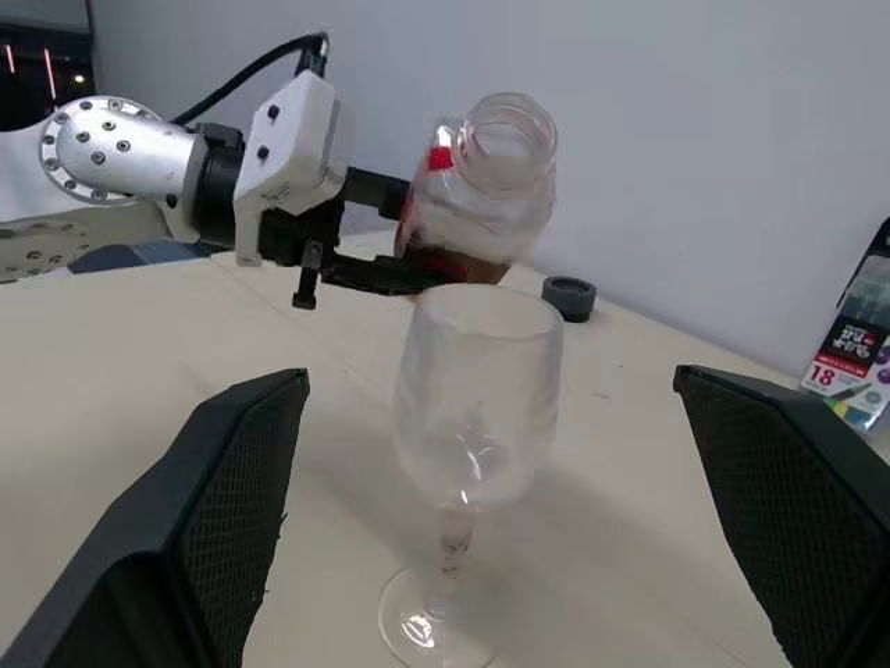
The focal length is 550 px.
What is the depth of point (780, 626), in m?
0.073
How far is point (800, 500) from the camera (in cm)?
6.9
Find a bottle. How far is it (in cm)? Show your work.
Location: (480, 201)
Edges: (422, 160), (550, 213)
Span in the image = √((550 − 422)² + (213 − 160)²) = 139 px
Actual span ≈ 5.7 cm
Depth = focal length × actual span ÷ span in the image = 550 × 5.7 ÷ 139 = 22.6 cm
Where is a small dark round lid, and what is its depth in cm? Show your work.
Location: (573, 295)
Edges: (542, 291), (593, 306)
Span in the image = √((593 − 542)² + (306 − 291)²) = 53 px
Actual span ≈ 6.0 cm
Depth = focal length × actual span ÷ span in the image = 550 × 6.0 ÷ 53 = 62.3 cm
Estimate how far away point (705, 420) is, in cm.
9.4
